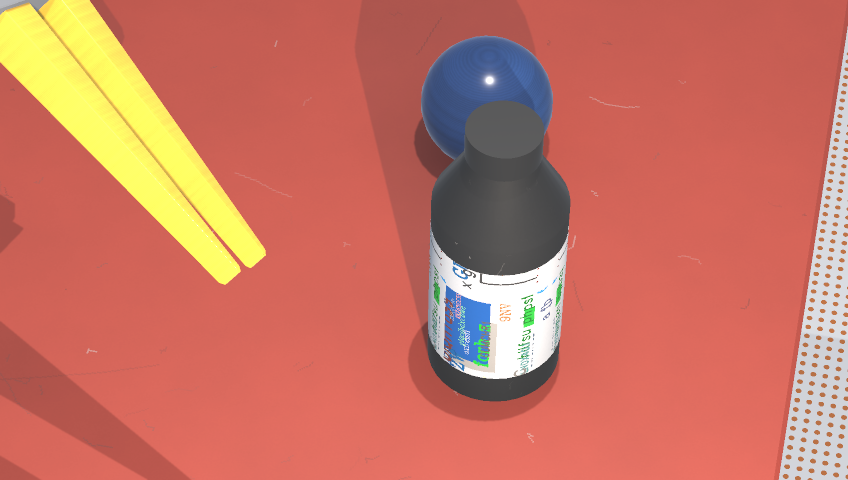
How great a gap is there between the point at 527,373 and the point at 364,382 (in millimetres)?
68

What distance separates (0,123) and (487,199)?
27.4 cm

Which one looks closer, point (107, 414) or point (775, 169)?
point (107, 414)

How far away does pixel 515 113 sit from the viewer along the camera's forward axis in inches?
44.88

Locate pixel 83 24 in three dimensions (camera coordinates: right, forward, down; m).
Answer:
(-0.125, 1.103, -0.079)

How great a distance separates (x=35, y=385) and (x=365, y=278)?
0.146m

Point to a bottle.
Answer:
[497, 258]

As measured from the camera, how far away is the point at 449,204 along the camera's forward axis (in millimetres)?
1152

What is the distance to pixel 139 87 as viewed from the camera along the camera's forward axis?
1107mm

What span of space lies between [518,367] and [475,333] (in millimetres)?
28

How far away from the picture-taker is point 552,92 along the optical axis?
133.1 centimetres

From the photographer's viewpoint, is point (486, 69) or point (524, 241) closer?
point (524, 241)

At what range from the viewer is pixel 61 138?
4.294ft

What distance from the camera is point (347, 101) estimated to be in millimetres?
1326

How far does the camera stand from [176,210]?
1.073 meters

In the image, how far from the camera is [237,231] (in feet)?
3.616

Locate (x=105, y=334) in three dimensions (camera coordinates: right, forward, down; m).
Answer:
(-0.131, 1.237, 0.039)
